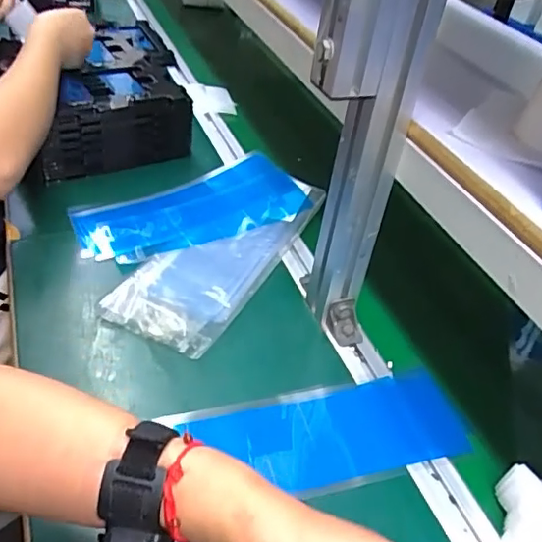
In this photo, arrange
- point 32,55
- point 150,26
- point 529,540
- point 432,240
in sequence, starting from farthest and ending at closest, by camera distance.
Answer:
point 150,26
point 432,240
point 32,55
point 529,540

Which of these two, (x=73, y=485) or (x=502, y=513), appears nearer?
(x=73, y=485)

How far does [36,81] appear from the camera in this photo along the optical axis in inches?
26.06

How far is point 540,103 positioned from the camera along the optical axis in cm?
42.9

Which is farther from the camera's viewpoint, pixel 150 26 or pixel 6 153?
pixel 150 26

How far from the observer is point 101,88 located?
766 millimetres

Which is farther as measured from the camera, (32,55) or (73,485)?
(32,55)

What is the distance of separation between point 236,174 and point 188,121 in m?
0.11

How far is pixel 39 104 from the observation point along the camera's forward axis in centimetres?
66.5

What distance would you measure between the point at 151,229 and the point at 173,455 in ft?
1.33

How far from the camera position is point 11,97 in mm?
599

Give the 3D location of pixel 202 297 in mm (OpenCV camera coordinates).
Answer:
(-71, 27, 577)

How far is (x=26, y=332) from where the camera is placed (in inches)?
22.48

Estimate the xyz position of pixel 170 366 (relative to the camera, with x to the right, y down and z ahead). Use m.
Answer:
(-0.095, 0.091, 0.527)

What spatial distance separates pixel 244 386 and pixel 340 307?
131 millimetres

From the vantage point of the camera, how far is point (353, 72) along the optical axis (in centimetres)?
41.8

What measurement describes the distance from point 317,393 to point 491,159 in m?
0.25

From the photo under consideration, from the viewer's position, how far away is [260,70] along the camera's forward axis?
1.13 metres

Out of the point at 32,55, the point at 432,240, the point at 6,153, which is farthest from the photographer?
the point at 432,240

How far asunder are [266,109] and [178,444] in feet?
3.16

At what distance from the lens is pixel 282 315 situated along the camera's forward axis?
1.986 ft

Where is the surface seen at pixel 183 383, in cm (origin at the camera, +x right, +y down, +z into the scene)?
(-8.1, 10.3, 51.1)

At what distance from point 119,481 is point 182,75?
0.84 metres
